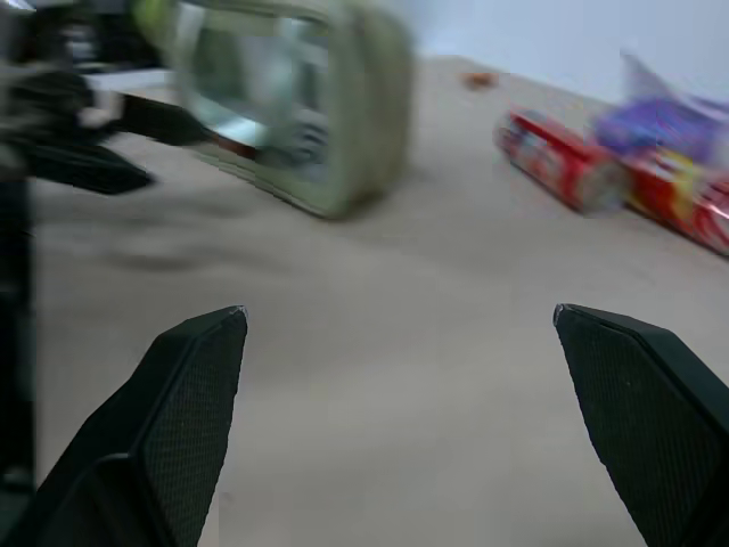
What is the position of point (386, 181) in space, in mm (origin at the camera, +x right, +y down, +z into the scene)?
(23, -79, 384)

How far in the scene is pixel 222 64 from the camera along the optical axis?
37.5cm

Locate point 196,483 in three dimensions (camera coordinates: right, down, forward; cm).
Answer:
(-2.6, 3.3, 7.0)

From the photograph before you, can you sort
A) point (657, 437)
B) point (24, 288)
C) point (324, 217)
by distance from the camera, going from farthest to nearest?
point (324, 217) → point (24, 288) → point (657, 437)

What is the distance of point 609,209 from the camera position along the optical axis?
40.4 centimetres

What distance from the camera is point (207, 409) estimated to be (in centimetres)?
7.6

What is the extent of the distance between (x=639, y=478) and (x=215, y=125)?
1.311 feet

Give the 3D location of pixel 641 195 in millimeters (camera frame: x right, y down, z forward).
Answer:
(246, -69, 390)

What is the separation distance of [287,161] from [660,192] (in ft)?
1.028

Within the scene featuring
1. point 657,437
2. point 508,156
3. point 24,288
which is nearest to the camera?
point 657,437

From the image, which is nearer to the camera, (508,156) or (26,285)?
(26,285)

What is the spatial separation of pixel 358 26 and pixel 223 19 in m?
0.126

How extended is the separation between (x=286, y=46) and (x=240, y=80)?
71 mm

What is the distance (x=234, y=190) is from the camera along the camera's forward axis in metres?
0.406

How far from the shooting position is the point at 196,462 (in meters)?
0.070

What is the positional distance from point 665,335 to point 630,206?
1.289 ft

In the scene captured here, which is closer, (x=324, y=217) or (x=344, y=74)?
(x=344, y=74)

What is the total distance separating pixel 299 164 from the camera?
14.56 inches

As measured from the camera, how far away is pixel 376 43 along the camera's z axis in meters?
0.312

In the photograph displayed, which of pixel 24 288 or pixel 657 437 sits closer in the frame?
pixel 657 437

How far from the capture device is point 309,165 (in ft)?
1.193

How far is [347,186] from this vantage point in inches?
13.52

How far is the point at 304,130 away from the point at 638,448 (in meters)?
0.318
